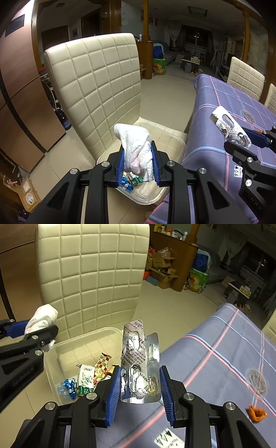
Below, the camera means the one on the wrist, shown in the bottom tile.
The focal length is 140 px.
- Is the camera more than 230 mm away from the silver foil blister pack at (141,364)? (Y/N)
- N
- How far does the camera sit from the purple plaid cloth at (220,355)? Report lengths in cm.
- Roughly 26.8 cm
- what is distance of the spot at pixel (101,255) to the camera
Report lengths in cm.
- Roughly 37.5 cm
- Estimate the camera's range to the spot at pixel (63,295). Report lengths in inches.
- Roughly 14.6 in
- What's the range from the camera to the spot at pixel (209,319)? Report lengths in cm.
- Roughly 37.7 cm
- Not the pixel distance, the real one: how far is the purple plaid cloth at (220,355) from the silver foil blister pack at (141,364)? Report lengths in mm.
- Roughly 239 mm
